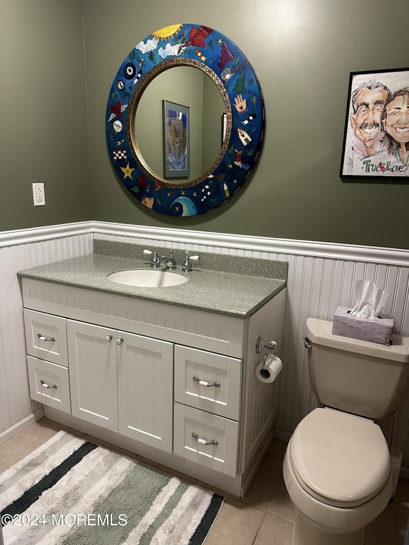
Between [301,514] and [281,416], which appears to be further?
[281,416]

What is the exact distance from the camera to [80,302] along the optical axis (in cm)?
181

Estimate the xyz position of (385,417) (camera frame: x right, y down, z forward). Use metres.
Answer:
(0.70, 0.56, 1.58)

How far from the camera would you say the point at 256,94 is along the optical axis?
176cm

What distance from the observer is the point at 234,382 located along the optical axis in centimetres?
152

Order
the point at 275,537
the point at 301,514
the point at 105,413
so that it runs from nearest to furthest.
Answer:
the point at 301,514, the point at 275,537, the point at 105,413

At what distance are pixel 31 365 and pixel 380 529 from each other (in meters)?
1.70

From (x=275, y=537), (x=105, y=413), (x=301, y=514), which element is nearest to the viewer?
(x=301, y=514)

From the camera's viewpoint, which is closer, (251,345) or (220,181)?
(251,345)

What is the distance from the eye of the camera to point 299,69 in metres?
1.70

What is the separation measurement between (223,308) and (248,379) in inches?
11.9

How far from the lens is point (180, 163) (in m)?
2.03

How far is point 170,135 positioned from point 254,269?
0.78 metres

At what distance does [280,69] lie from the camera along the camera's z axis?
1728 millimetres

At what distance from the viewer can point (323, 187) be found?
1.75 metres

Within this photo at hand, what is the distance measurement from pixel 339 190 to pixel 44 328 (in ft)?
4.90

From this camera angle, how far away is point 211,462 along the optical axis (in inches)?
64.7

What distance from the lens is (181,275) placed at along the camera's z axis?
77.9 inches

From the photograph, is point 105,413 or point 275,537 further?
point 105,413

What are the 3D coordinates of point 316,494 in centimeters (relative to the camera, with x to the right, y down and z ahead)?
(33, 66, 122)

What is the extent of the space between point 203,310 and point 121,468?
0.87 metres

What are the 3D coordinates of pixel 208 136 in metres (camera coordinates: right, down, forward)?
(0.02, -0.64, 1.92)

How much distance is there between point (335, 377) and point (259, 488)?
23.3 inches
